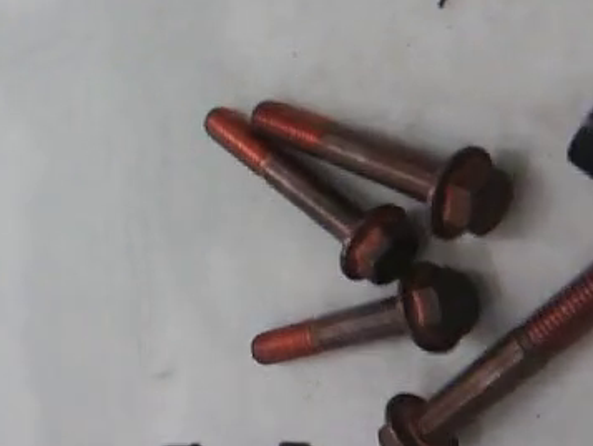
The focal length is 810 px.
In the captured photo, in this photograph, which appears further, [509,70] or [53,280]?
[53,280]

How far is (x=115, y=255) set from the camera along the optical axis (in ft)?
0.926

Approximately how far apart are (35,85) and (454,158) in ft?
0.611

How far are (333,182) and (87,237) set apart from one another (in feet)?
0.394

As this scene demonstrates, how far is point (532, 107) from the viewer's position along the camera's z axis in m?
0.176

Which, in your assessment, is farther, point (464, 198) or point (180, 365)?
point (180, 365)

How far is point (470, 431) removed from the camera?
196 mm

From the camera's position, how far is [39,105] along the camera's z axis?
301 mm

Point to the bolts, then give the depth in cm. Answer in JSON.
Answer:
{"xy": [381, 228], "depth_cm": 18.6}

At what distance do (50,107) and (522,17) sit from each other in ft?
0.600

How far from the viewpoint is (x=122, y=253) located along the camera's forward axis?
0.279 meters

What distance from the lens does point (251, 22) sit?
22.5cm

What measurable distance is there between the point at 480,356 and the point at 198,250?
0.101 metres

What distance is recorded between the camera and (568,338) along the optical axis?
0.558 feet

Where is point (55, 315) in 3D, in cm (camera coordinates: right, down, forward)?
(-9.5, 3.6, 31.5)

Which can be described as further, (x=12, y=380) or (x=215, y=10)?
(x=12, y=380)

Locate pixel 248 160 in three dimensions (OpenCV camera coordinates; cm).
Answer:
(-1.3, -1.7, 21.8)

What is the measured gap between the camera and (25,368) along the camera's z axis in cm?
33.8
